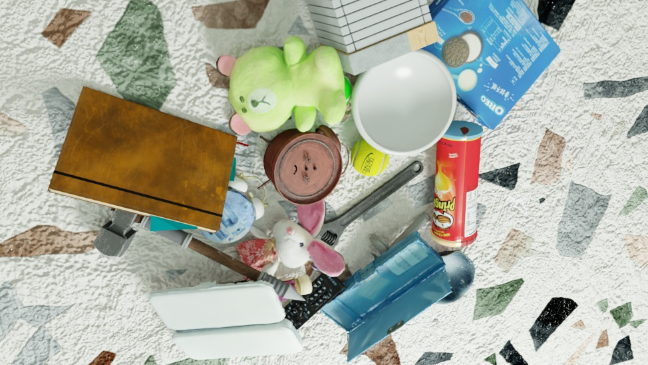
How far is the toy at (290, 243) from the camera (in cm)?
100.6
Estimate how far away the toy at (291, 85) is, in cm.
91.7
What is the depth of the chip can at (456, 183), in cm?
109.3
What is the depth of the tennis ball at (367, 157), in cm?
103.8
